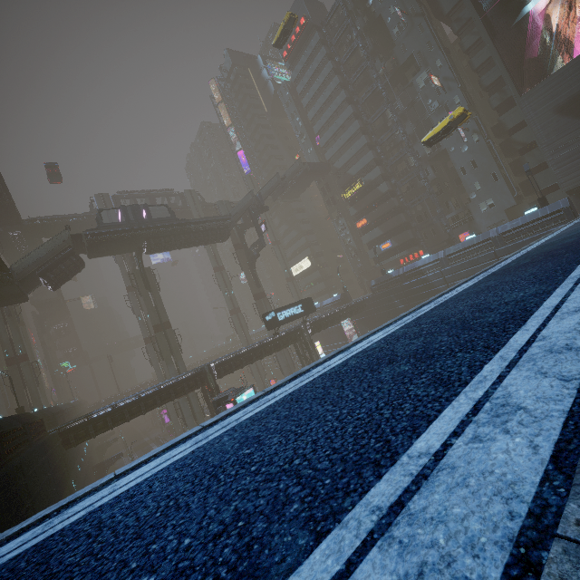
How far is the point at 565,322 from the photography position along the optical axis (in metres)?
2.98

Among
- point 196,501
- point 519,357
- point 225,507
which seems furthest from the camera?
point 519,357

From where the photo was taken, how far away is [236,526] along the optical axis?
1.83 meters

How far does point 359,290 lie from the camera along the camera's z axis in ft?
246

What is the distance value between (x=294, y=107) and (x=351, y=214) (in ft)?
89.6

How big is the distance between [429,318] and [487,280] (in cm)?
368

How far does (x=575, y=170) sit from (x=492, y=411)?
45316mm

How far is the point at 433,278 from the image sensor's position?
36469 millimetres

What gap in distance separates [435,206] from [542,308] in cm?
5052

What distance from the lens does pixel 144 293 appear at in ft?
127

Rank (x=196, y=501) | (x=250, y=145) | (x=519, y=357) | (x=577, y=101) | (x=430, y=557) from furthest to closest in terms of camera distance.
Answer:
1. (x=250, y=145)
2. (x=577, y=101)
3. (x=519, y=357)
4. (x=196, y=501)
5. (x=430, y=557)

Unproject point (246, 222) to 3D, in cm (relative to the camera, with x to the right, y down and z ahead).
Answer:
(-735, -1153, 4953)

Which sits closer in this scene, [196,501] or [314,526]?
[314,526]

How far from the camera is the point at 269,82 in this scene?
2835 inches

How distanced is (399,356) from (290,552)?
3.16 meters

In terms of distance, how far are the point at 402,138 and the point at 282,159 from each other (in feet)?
116

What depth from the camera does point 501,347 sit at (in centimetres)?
298

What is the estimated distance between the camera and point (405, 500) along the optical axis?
1.48m

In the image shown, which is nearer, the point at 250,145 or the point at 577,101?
the point at 577,101

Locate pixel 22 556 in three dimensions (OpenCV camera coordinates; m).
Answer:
(-2.41, 2.40, 2.61)

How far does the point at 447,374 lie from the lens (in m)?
2.85

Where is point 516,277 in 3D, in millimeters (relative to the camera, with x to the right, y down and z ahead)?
(5366, -290, 6883)
